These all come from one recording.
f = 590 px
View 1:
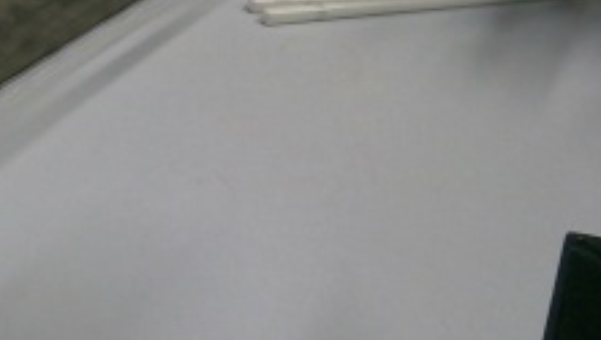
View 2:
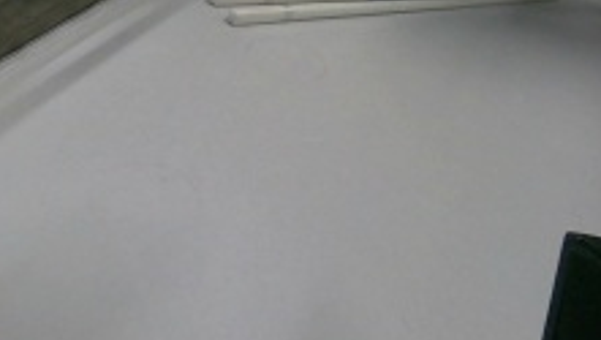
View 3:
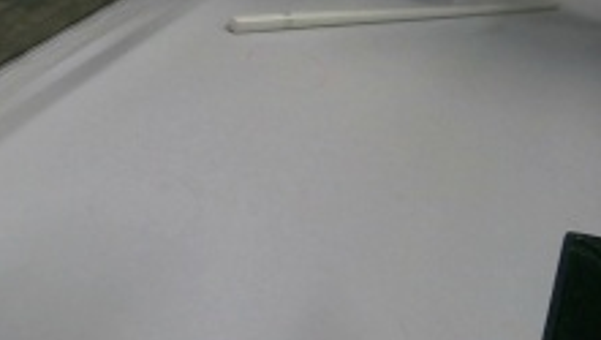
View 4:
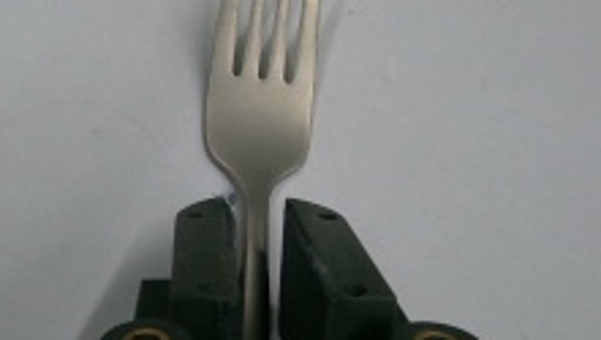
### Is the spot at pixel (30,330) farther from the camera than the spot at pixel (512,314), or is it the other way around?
The spot at pixel (512,314).

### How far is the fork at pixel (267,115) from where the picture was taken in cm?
11.7 cm.

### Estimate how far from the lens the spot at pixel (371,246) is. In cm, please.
12.5 cm.

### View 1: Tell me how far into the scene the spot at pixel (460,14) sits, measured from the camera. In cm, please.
36.6 cm.

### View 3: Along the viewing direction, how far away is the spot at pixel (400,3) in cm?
38.5 cm.

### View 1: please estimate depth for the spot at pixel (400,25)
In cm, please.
34.0 cm.

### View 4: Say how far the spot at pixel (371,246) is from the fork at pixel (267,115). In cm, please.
3.4 cm.

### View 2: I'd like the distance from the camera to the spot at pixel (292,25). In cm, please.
32.4 cm.

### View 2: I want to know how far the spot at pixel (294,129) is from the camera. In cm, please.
25.7 cm.

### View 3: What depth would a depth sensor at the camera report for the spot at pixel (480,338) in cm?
20.3 cm.

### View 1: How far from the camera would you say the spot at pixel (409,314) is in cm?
19.5 cm.

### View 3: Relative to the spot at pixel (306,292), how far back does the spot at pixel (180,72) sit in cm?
7.7 cm.

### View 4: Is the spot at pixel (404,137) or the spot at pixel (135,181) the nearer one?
The spot at pixel (135,181).

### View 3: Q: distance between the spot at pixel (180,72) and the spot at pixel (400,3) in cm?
17.0 cm.

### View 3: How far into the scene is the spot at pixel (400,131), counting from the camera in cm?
28.2 cm.

